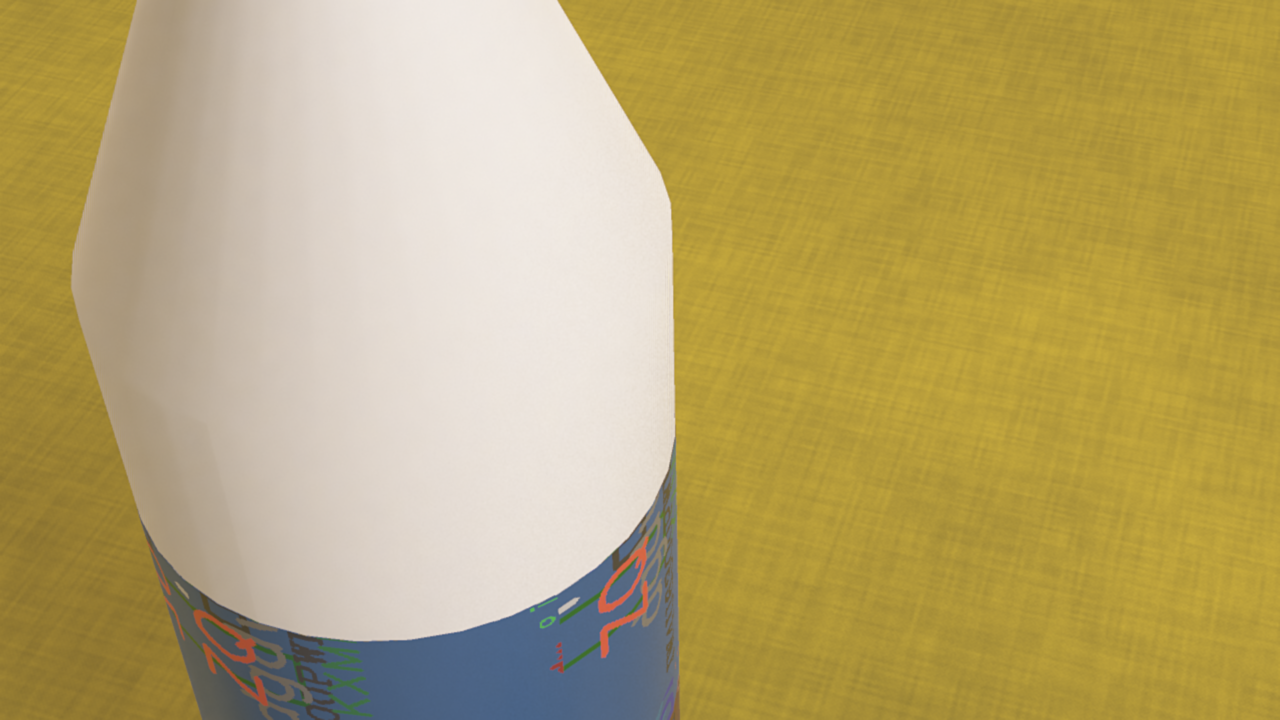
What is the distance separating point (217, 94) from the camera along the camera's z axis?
199 mm

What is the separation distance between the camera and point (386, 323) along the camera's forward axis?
20.6 cm

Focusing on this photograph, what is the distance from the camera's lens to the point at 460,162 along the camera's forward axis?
0.666 feet

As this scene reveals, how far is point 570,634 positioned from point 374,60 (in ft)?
0.284

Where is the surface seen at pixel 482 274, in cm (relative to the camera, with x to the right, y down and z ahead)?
(-1.8, -1.0, 20.8)

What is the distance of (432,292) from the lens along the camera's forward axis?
0.206 m

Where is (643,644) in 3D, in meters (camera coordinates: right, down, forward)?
(0.001, 0.041, 0.266)

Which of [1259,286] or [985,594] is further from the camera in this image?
[1259,286]

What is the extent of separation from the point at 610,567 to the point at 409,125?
0.073 meters

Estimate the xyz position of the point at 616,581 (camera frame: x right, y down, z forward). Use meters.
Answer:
(-0.003, 0.030, 0.249)

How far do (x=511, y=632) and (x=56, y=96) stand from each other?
0.400 m

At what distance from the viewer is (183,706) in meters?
0.412

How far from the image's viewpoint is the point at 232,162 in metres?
0.201

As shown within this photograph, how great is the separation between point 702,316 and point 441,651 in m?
0.272

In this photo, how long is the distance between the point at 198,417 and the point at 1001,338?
1.036 ft

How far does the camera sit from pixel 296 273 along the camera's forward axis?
203 millimetres

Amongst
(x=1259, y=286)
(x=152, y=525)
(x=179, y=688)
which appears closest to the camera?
(x=152, y=525)

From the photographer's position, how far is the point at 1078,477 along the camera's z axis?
45.6 centimetres

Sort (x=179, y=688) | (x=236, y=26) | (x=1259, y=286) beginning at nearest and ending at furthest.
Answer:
(x=236, y=26)
(x=179, y=688)
(x=1259, y=286)

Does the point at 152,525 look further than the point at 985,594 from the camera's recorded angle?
No

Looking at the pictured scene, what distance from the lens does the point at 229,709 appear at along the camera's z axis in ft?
0.853

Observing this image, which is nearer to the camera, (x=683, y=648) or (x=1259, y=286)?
(x=683, y=648)

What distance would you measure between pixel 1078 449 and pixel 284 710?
26.6cm
